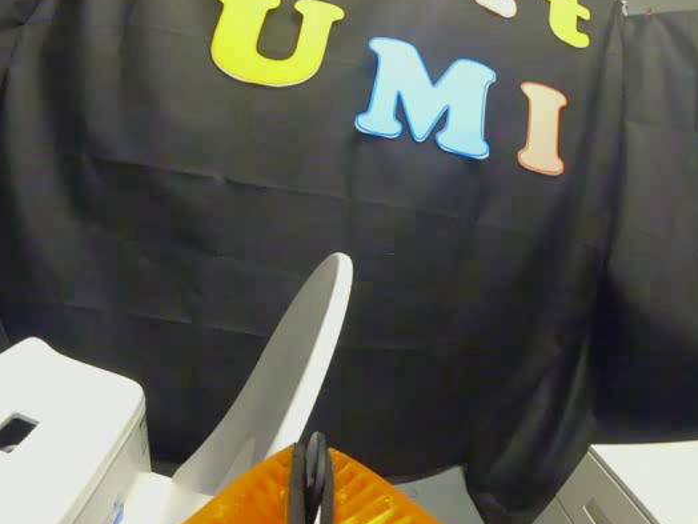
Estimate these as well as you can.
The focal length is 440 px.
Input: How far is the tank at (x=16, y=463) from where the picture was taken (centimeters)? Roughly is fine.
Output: Close to 24 cm.
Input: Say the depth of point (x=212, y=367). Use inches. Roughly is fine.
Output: 40 in or so.
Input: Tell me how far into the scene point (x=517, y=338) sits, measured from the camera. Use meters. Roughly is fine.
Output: Point (x=517, y=338) sits about 1.23 m away.
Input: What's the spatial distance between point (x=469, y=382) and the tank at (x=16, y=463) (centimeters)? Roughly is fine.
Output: Approximately 118 cm.
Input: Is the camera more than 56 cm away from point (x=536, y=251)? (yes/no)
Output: yes
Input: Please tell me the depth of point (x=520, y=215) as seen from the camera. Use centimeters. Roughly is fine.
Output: 117 cm from the camera.
